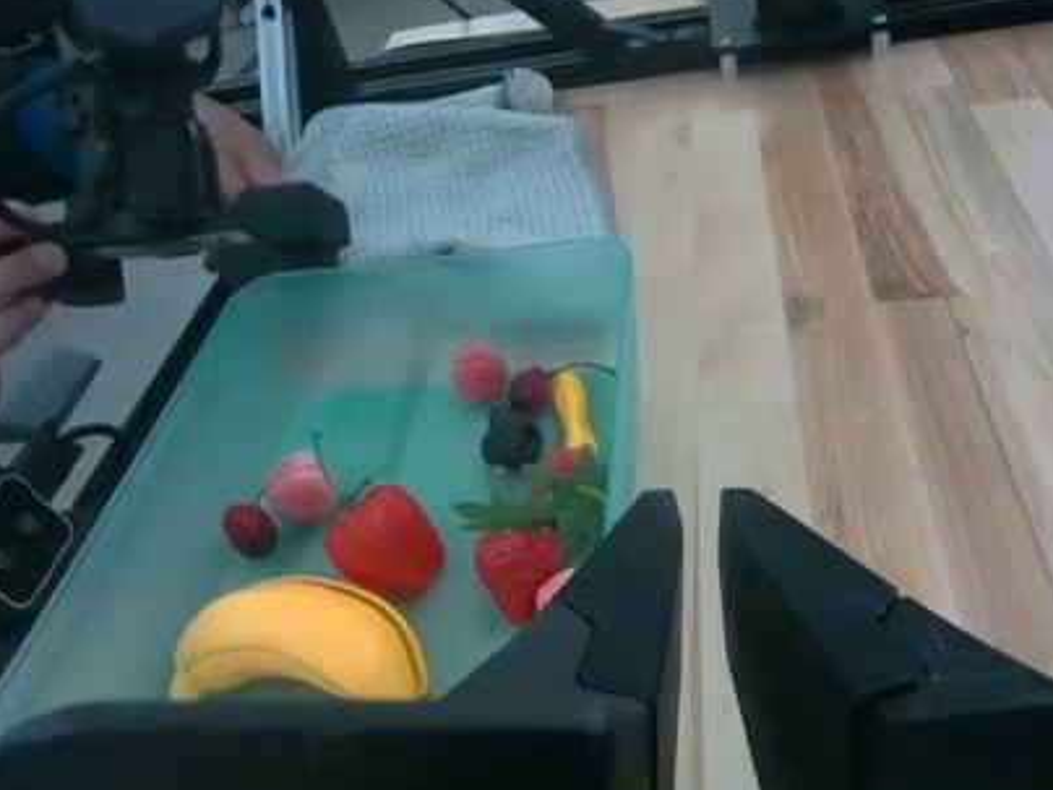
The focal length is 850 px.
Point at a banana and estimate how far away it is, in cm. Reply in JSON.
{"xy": [306, 629], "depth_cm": 29.2}
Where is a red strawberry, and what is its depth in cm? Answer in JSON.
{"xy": [387, 551], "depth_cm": 31.8}
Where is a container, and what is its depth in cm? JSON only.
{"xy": [329, 345], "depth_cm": 41.6}
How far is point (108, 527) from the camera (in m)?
0.30
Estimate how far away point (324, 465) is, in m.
0.36
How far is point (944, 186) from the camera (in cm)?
47.3
